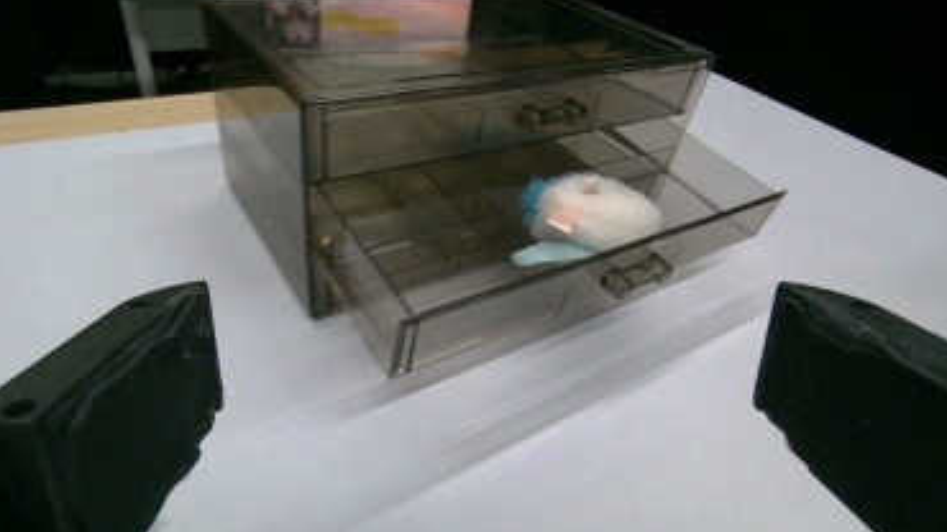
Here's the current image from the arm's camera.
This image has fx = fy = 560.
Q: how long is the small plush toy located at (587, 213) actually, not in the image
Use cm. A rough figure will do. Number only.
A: 6
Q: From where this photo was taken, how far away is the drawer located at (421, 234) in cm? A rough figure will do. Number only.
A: 26
